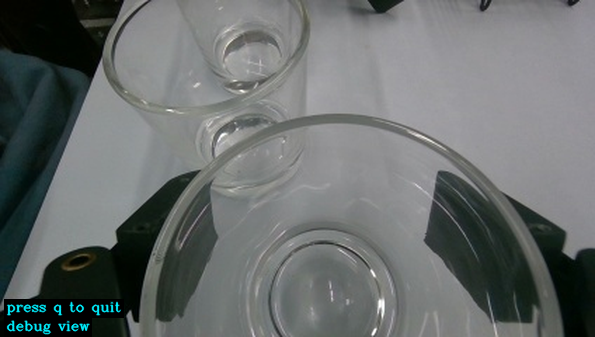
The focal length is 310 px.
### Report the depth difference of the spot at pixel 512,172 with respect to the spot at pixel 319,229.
About 0.031 meters

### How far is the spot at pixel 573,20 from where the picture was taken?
About 0.216 meters

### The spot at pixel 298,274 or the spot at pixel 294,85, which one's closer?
The spot at pixel 298,274

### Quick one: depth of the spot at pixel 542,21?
About 0.218 meters

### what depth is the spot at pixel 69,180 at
About 0.181 meters

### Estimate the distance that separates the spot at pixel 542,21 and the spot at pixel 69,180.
About 0.334 meters

